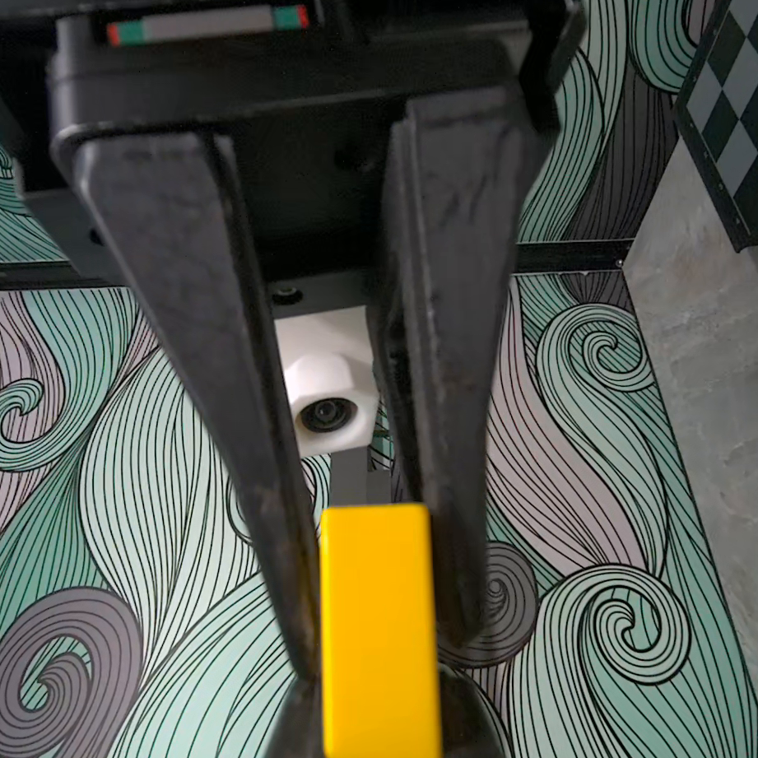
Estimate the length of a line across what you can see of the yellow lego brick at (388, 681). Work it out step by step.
True size ≈ 1.6 cm
Edge pixels: (321, 685), (437, 679)
Apparent size = √((437 − 321)² + (685 − 679)²) = 116 px
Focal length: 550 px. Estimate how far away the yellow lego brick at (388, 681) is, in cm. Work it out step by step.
Distance = focal length × true size ÷ apparent size = 550 × 1.6 ÷ 116 = 7.6 cm
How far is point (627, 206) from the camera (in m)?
0.772
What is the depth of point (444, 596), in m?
0.097
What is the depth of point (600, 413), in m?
0.718
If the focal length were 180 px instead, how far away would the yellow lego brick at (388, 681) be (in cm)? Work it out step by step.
Distance = focal length × true size ÷ apparent size = 180 × 1.6 ÷ 116 = 2.5 cm
